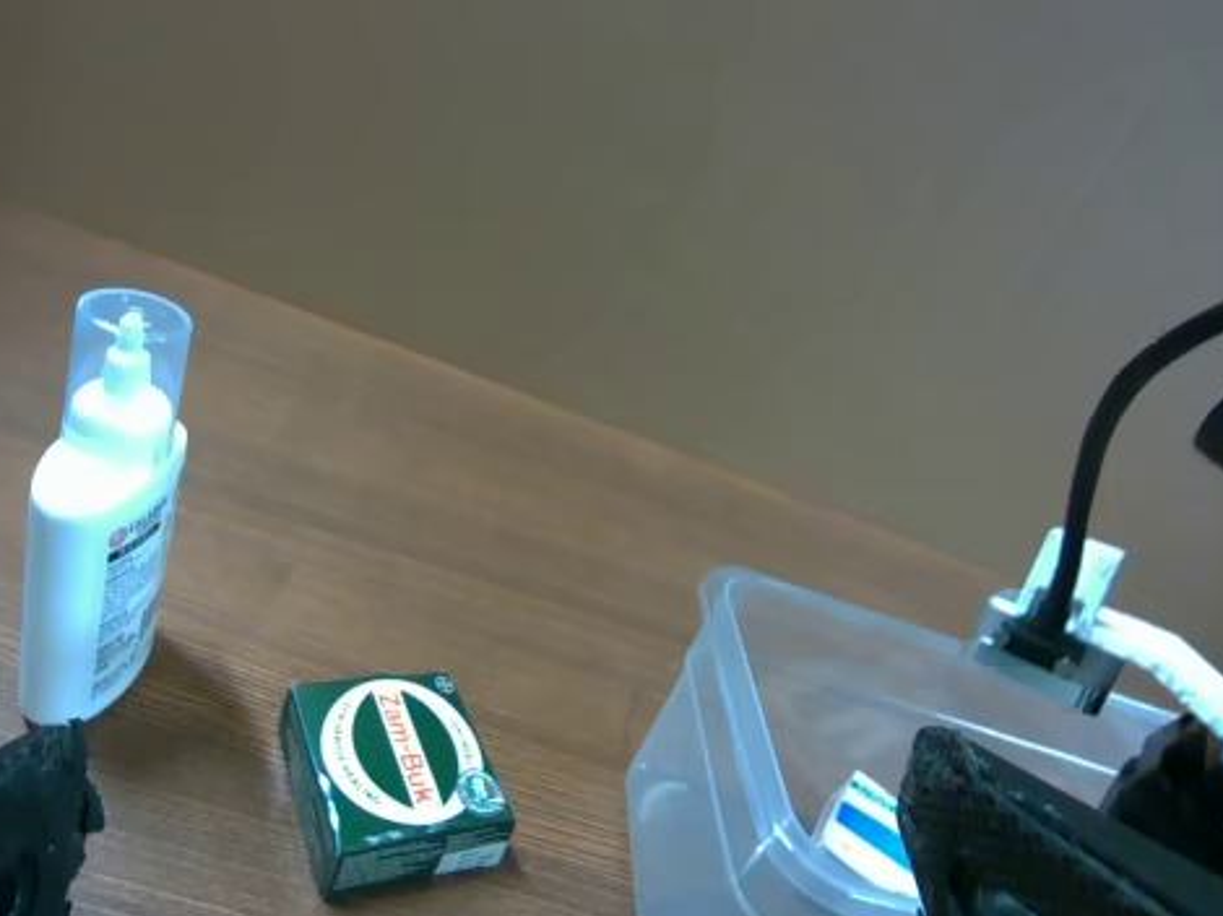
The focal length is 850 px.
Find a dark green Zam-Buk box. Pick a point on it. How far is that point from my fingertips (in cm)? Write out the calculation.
Where the fingertips would meet: pixel (493, 769), depth ≈ 9.5 cm
Dark green Zam-Buk box: pixel (404, 808), depth ≈ 25.9 cm
Forward = object depth − fingertip depth = 25.9 − 9.5 = 16.4 cm
Right of the fingertips ≈ -2.9 cm
Down from the fingertips ≈ 7.0 cm
Distance = √(forward² + right² + down²) = √(16.4² + (-2.9)² + 7.0²) = 18.1 cm
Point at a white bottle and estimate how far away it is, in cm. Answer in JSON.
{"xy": [110, 469], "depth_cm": 22.9}
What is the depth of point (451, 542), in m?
0.437
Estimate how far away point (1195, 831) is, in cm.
23.6
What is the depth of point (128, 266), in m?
0.578
